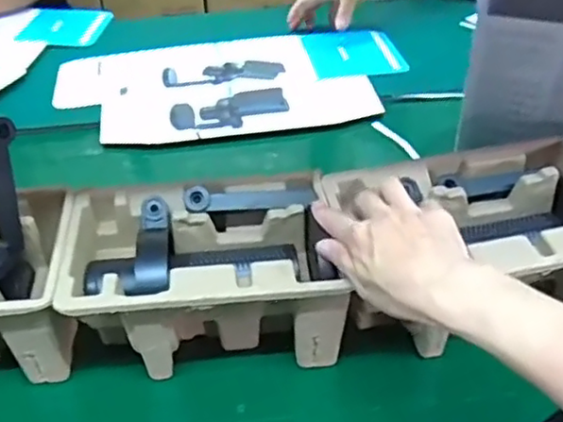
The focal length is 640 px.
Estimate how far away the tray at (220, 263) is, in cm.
54.5
